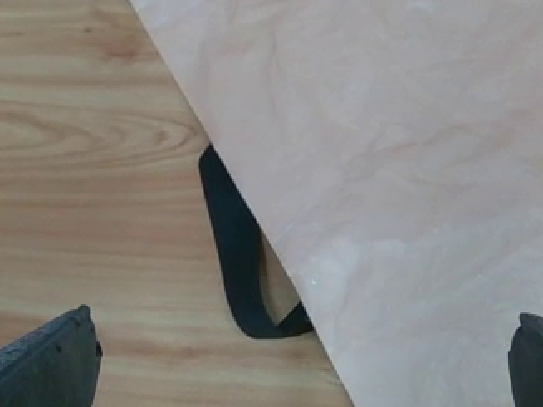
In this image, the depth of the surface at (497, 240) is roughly 35.9 cm.
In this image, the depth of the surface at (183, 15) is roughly 43.6 cm.
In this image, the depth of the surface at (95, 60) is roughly 43.6 cm.
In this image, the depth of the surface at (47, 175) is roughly 41.4 cm.
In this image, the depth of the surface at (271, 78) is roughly 40.8 cm.
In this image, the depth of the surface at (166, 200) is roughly 40.0 cm.
